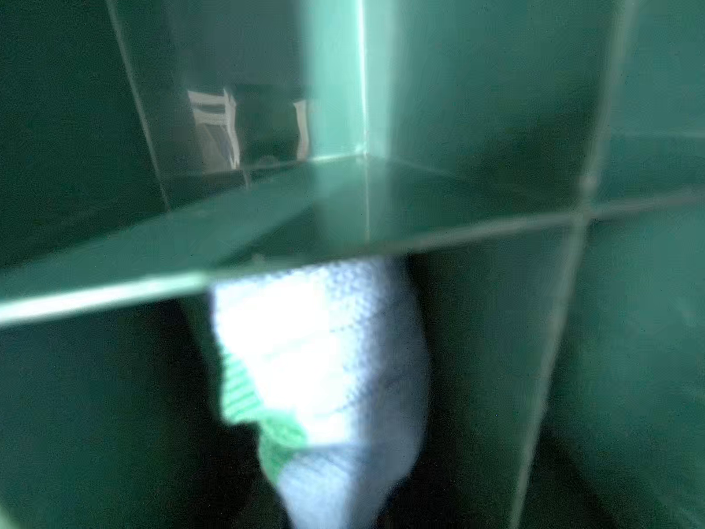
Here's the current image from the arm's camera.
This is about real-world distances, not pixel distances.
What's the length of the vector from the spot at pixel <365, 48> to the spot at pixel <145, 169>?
6.7 centimetres
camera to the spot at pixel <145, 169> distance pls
7.4 centimetres
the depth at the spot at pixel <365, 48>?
8.1 centimetres
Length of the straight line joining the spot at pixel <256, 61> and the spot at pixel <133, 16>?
2.9 centimetres
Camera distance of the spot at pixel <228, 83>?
7.6 centimetres
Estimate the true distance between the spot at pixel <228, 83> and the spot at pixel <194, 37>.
1.2 centimetres
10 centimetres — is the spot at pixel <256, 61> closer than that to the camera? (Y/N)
Y
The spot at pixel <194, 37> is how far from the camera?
7.1 centimetres
